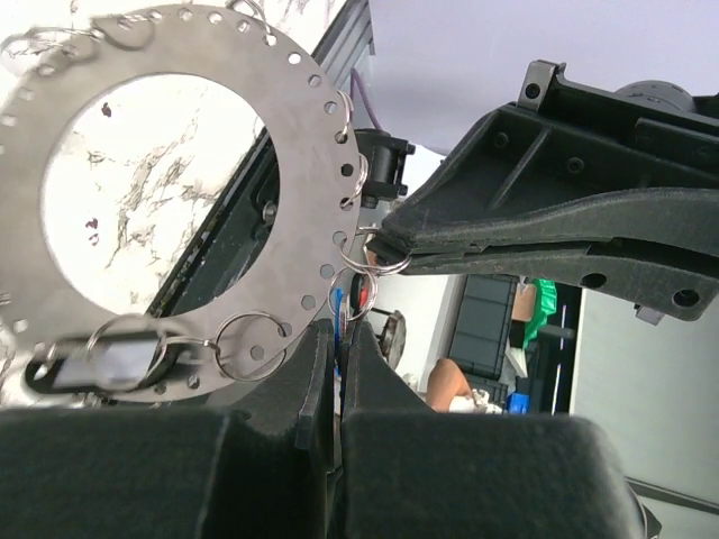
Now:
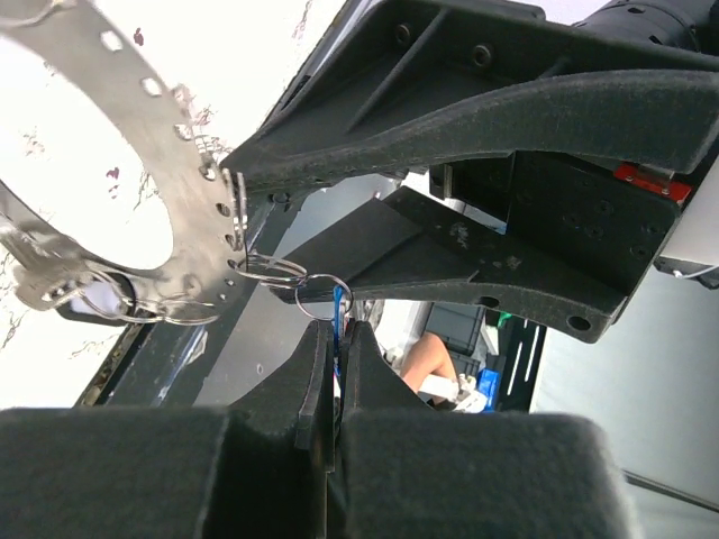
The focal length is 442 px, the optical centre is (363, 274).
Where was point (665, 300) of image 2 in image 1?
hidden
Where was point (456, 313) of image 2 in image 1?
[480, 338]
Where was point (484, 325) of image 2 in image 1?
[509, 347]
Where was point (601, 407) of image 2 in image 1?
[643, 425]
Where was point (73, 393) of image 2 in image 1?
hidden
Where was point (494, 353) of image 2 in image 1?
[523, 376]
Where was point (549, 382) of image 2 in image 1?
[586, 403]
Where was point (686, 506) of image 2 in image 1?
out of view
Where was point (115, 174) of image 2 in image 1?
[94, 224]
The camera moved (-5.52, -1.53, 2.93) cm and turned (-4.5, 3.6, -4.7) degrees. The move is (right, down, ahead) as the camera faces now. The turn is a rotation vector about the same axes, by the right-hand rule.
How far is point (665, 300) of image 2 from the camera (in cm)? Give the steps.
In image 1: hidden, so can't triangulate
Depth by eye ≈ 292.0 cm
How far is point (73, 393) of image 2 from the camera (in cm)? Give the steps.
In image 1: hidden, so can't triangulate
Depth by eye ≈ 28.6 cm
